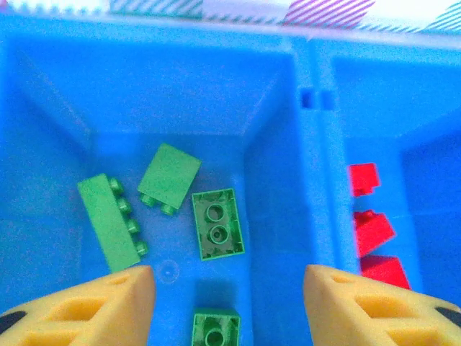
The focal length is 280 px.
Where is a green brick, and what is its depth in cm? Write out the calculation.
Pixel: (215, 207)
Edges: (213, 191), (222, 256)
Span in pixels = √((222 − 213)² + (256 − 191)²) = 66 px
Actual span ≈ 4.8 cm
Depth = focal length × actual span ÷ span in pixels = 280 × 4.8 ÷ 66 = 20.4 cm
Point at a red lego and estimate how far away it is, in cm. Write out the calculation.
Pixel: (364, 174)
Edges: (362, 163), (367, 194)
Span in pixels = √((367 − 362)² + (194 − 163)²) = 31 px
Actual span ≈ 2.5 cm
Depth = focal length × actual span ÷ span in pixels = 280 × 2.5 ÷ 31 = 22.6 cm
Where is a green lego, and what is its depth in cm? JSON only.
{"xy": [109, 209], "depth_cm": 18.5}
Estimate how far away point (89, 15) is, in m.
0.27
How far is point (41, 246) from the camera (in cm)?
14.6
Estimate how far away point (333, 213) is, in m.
0.13
